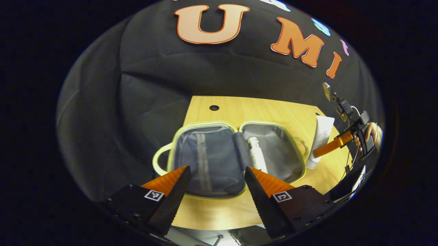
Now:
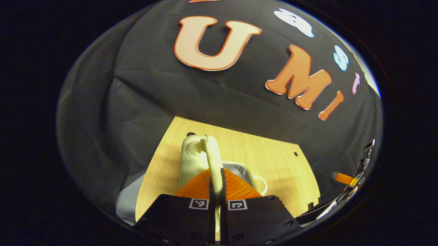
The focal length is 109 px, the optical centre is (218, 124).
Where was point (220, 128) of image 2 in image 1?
[240, 98]
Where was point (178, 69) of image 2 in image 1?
[187, 48]
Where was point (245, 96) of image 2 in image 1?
[256, 61]
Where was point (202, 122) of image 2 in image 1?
[220, 95]
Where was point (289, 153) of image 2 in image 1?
[311, 113]
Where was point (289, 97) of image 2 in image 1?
[295, 56]
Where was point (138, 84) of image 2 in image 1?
[149, 72]
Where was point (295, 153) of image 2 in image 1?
[317, 114]
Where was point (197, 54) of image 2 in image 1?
[202, 33]
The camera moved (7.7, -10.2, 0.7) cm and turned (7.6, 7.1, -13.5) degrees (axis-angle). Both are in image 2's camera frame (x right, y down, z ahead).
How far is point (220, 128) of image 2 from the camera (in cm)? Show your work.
Same point in image 1: (240, 98)
Lens distortion: too large to triangulate
Estimated depth ≈ 72.8 cm
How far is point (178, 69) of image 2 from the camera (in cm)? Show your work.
Same point in image 1: (187, 48)
Lens distortion: too large to triangulate
Estimated depth ≈ 40.6 cm
